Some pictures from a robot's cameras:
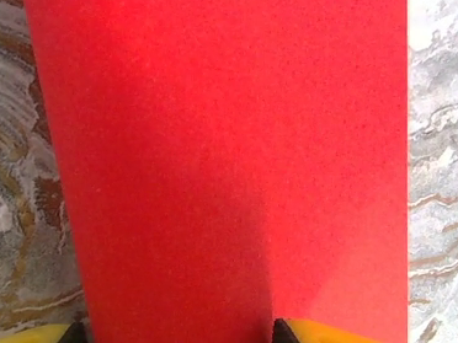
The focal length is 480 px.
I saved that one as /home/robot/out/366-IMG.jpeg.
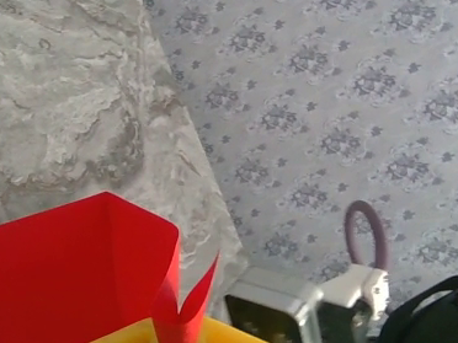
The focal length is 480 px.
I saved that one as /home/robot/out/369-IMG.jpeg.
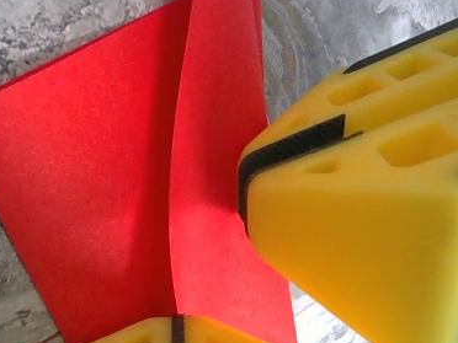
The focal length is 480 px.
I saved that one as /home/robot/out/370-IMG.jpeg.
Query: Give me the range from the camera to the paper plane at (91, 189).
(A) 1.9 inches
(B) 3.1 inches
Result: B
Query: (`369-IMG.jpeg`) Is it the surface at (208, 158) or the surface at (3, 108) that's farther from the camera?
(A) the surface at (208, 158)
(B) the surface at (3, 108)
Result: A
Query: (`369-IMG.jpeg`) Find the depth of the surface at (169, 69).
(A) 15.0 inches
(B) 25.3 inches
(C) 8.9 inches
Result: B
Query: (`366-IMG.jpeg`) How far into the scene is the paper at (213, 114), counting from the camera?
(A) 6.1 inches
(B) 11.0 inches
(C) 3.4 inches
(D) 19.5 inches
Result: C
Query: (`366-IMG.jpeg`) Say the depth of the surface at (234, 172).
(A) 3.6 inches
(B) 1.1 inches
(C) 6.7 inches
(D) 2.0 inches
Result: A
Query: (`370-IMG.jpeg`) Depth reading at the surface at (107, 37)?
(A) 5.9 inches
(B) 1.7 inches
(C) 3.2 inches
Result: C
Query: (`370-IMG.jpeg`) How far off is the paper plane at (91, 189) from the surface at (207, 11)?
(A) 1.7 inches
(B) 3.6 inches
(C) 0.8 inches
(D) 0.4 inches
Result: A
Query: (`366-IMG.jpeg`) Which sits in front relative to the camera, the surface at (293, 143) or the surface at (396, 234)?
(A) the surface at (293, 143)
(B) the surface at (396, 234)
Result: A
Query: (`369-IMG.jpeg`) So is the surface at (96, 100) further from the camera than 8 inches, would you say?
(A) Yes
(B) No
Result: A
